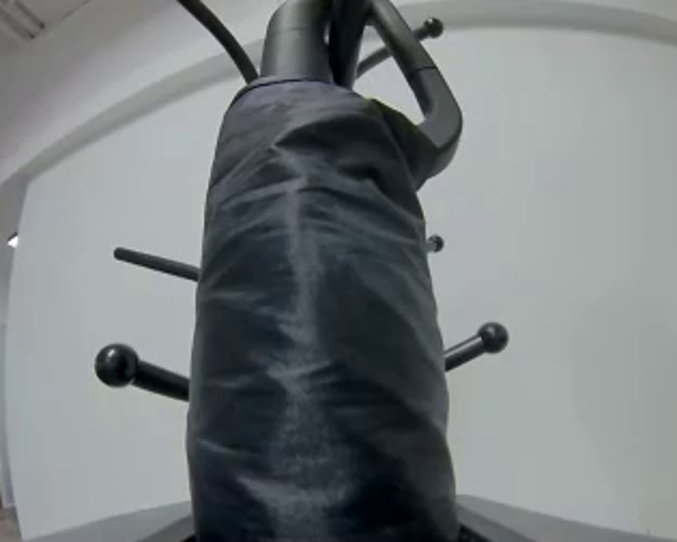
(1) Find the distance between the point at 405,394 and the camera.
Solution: about 6.4 cm
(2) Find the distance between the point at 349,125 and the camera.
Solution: about 8.3 cm
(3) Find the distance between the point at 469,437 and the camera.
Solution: about 45.8 cm
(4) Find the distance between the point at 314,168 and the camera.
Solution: about 7.6 cm
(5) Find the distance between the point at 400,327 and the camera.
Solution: about 6.9 cm
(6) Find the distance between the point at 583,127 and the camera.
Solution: about 58.8 cm
